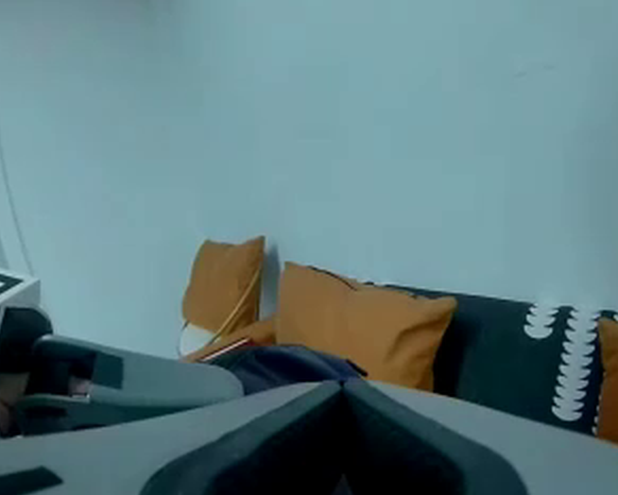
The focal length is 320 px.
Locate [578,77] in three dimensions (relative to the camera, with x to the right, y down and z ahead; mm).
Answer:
(359, -226, 309)

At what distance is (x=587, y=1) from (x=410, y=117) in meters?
0.35

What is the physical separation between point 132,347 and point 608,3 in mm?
2135

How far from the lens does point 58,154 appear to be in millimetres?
1420

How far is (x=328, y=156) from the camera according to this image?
0.79 metres

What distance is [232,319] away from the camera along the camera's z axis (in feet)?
3.82

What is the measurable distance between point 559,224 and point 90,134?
6.495 feet

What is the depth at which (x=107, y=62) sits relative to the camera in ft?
4.94

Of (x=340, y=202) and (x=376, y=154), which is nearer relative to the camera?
(x=376, y=154)

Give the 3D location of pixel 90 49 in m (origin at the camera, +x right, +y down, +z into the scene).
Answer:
(-1.252, -1.069, 1.445)

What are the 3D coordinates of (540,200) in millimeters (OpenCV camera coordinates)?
(353, -68, 415)

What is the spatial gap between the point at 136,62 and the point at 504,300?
6.841 feet

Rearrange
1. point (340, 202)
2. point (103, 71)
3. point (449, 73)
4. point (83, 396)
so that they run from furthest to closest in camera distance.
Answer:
1. point (103, 71)
2. point (340, 202)
3. point (449, 73)
4. point (83, 396)

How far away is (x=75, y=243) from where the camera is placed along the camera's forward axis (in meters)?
1.49

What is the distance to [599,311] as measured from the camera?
0.37 metres

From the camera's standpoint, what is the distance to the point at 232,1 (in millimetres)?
950

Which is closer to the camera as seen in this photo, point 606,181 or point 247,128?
point 606,181

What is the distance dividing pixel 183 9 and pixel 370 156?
1412mm

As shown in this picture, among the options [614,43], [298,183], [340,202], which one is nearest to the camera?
[614,43]

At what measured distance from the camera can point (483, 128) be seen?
1.492ft

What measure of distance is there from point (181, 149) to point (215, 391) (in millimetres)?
1851

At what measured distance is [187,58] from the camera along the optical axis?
4.566 feet

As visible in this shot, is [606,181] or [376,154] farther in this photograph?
[376,154]
